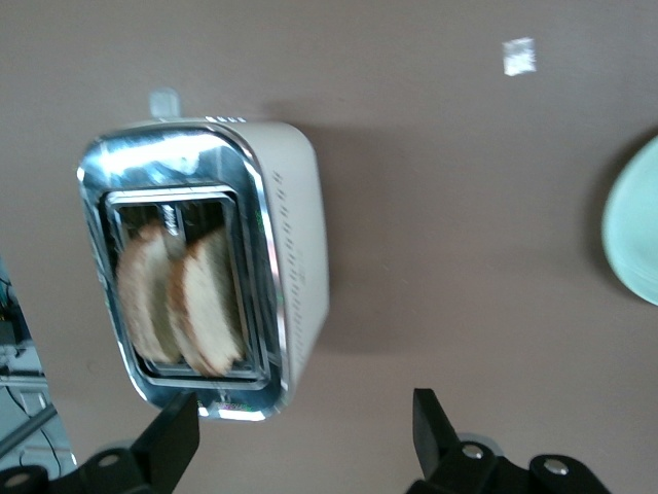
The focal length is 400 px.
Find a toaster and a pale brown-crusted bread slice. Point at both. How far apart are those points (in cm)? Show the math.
Toaster: pixel (188, 175), depth ≈ 27.9 cm
Pale brown-crusted bread slice: pixel (204, 318), depth ≈ 28.6 cm
Gap across the image ≈ 10.2 cm
Depth gap = 28.6 - 27.9 = 0.7 cm
Total distance = √(gap across the image² + depth gap²) = √(10.2² + 0.7²) = 10.2 cm
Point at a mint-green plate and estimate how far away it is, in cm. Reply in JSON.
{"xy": [631, 206], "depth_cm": 39.3}
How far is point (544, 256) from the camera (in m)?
0.434
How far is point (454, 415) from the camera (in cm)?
51.7
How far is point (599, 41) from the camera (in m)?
0.366
